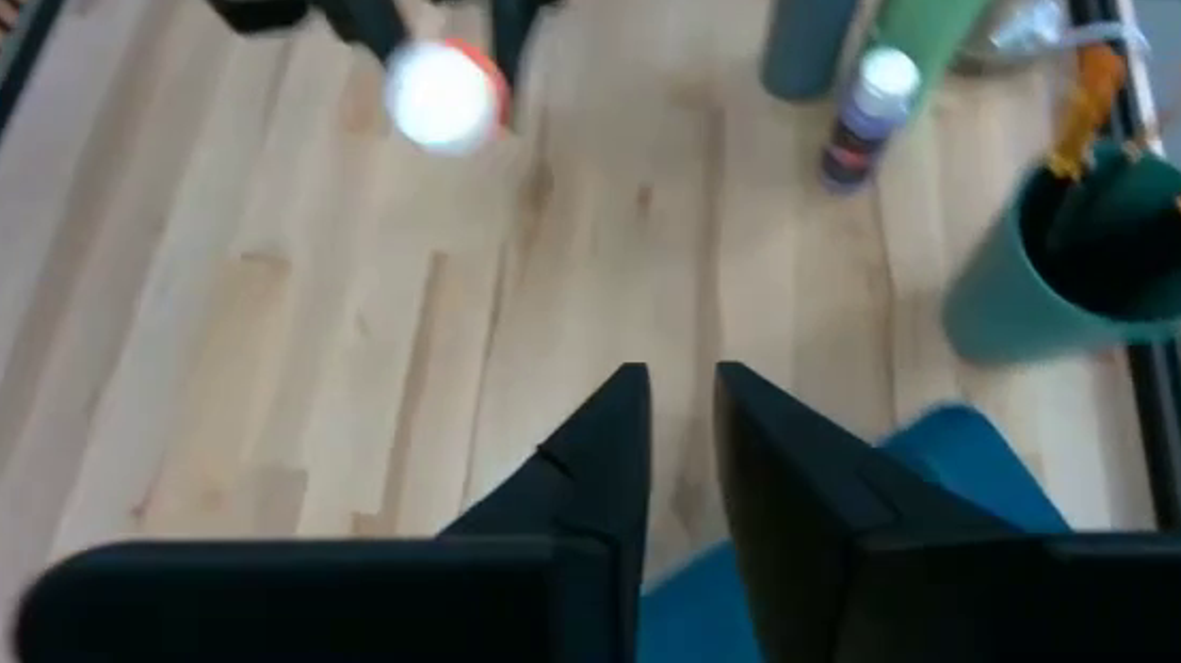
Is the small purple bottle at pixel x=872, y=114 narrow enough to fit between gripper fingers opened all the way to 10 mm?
No
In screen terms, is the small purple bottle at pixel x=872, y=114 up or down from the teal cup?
Up
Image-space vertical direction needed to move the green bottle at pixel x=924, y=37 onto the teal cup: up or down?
Down
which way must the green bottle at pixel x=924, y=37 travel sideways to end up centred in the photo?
Left
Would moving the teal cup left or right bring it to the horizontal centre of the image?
Left
